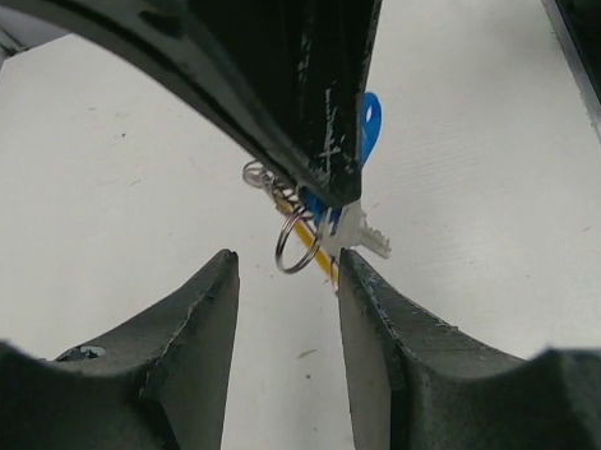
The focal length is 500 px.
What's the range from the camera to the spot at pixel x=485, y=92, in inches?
16.2 in.
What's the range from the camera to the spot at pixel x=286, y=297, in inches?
15.8 in.
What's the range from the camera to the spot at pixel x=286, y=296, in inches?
15.8 in.
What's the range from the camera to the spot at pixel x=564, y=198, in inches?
13.9 in.
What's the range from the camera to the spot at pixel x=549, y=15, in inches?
16.5 in.
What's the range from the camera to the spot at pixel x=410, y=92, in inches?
17.2 in.
